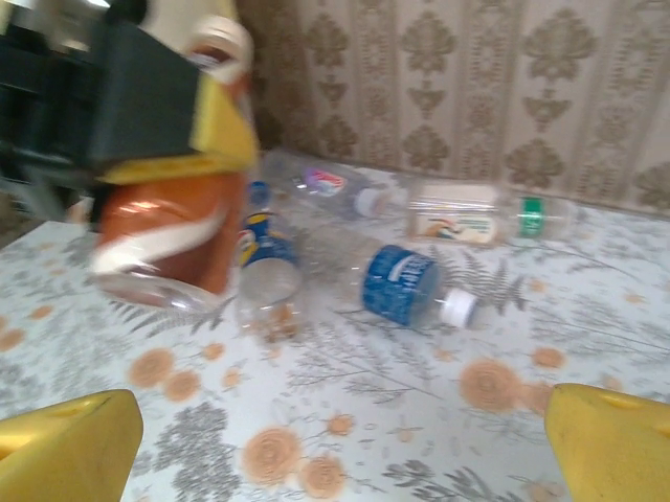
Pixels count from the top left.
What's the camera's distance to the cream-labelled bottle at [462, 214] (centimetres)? That's 41.1 centimetres.
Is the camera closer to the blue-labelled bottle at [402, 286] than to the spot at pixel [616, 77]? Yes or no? yes
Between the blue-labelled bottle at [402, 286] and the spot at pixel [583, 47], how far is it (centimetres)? My estimate is 31.4 centimetres.
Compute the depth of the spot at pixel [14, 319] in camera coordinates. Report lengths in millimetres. 438 millimetres, roughly.
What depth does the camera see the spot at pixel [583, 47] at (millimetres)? It's about 407 millimetres away.
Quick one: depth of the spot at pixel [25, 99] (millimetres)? The spot at pixel [25, 99] sits about 142 millimetres away.
